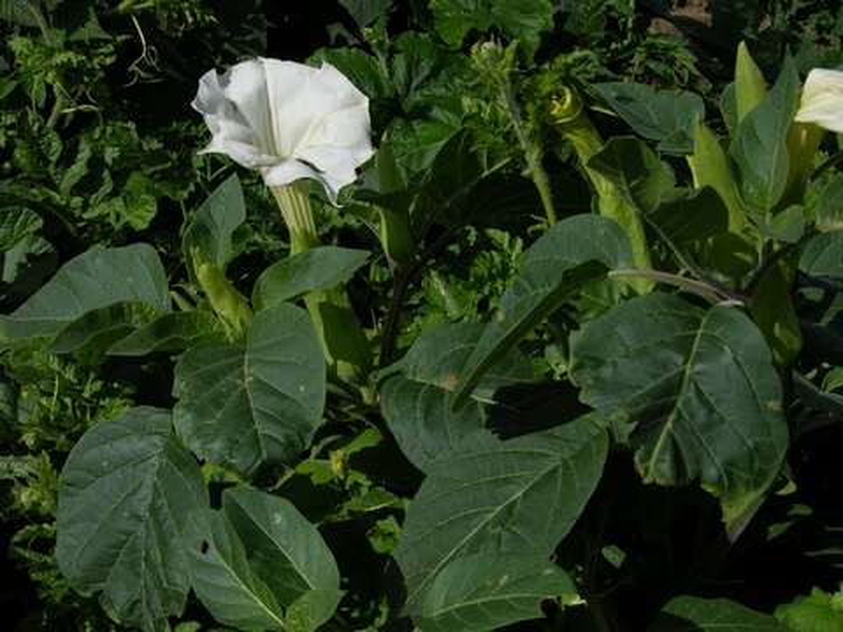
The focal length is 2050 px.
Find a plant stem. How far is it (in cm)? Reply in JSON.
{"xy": [529, 153], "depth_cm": 132.1}
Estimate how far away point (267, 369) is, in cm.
124.4
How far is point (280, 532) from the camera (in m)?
1.242
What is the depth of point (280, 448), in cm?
120.1
